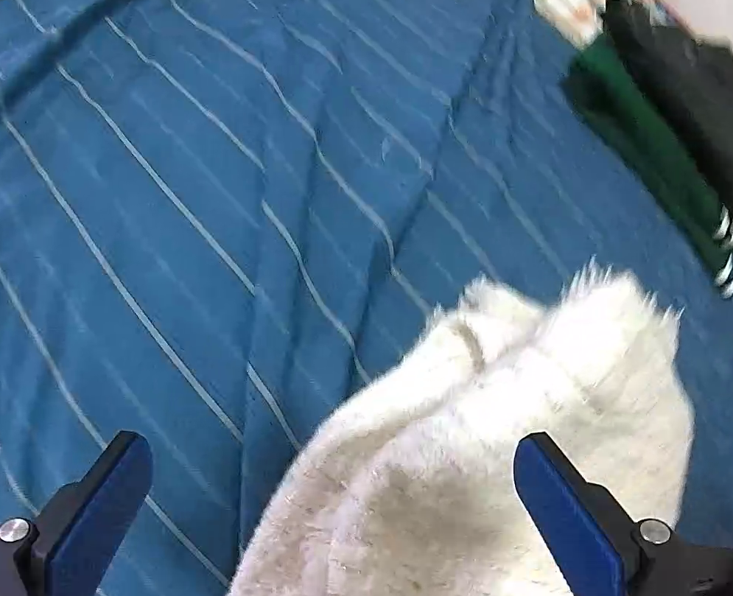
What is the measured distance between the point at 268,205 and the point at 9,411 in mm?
197

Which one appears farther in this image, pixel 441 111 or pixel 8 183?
pixel 441 111

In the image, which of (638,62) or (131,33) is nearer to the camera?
(131,33)

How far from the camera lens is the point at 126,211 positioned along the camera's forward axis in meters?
0.246

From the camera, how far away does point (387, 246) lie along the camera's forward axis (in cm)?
29.1

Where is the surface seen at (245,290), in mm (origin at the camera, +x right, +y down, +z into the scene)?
(-69, -4, 253)

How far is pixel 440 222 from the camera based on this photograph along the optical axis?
0.313m

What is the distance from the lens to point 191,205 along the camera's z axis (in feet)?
0.854

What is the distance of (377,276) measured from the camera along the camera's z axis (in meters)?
0.283

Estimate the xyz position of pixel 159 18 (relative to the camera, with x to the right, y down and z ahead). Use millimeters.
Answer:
(-169, -237, 300)

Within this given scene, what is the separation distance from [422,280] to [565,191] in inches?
6.94

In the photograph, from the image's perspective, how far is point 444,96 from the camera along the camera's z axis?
1.159ft

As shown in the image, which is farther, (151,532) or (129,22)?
(129,22)

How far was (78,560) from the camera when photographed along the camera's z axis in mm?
60

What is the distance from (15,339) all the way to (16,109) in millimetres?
180

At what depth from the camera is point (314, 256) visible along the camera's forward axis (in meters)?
0.273

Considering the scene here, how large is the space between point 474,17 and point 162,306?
0.427m

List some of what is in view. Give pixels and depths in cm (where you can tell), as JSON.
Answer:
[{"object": "blue striped bedcover", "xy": [194, 158], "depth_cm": 27.0}, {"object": "fluffy white sweater", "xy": [444, 548]}]
